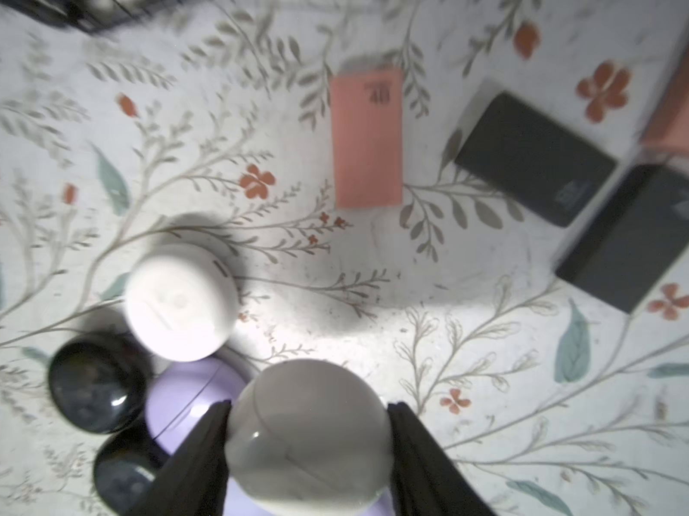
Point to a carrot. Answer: This image doesn't seem to have a carrot in it.
Which one's further back, pixel (25, 416) or pixel (626, 44)? Answer in a sentence. Answer: Of pixel (25, 416) and pixel (626, 44), the camera is farther from pixel (25, 416).
Point to a white rounded earphone case, then give the depth in millimeters. Answer: (306, 441), 74 mm
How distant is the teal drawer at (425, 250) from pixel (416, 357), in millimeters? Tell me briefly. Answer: I can't spot any teal drawer.
